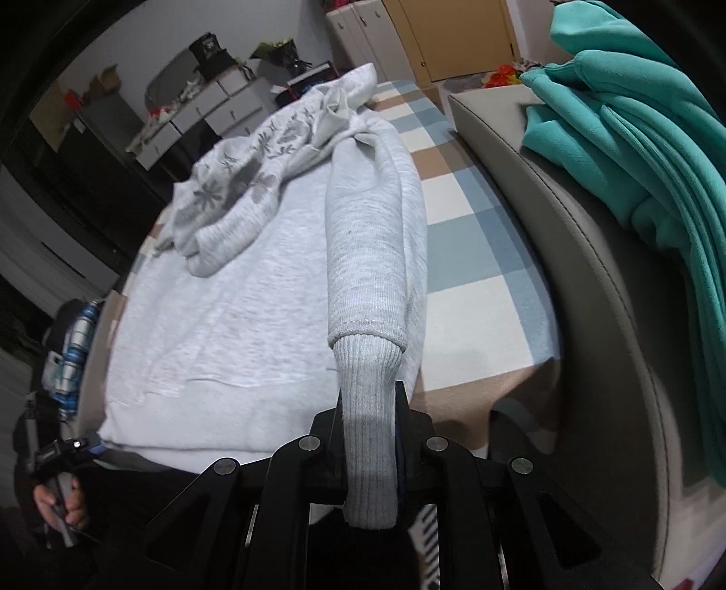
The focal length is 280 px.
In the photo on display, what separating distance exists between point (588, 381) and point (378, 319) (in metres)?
0.11

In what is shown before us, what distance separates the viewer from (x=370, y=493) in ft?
0.25

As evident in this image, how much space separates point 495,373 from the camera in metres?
0.14

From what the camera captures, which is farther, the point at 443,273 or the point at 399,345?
the point at 443,273

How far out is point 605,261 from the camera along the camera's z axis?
8.9 centimetres

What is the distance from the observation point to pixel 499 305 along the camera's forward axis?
0.15 meters

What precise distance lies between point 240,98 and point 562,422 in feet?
5.63

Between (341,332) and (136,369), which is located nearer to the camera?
(341,332)

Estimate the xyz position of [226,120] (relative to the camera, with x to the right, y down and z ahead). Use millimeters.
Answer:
(-798, -1075, 1122)

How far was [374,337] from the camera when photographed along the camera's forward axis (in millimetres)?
113

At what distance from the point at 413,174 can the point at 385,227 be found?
0.10 m

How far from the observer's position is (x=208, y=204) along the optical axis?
28.4 cm

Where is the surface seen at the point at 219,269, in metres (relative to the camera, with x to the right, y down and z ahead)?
(-0.167, -0.049, 0.276)

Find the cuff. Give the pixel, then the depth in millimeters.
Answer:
(368, 422), 91 millimeters

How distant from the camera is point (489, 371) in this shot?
0.453 ft

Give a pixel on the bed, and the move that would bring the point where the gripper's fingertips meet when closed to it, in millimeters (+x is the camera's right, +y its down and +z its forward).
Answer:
(476, 254), offset (70, -76, 46)

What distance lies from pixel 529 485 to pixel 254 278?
23.4cm

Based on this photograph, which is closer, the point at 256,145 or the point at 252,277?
the point at 252,277

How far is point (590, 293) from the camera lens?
0.329ft
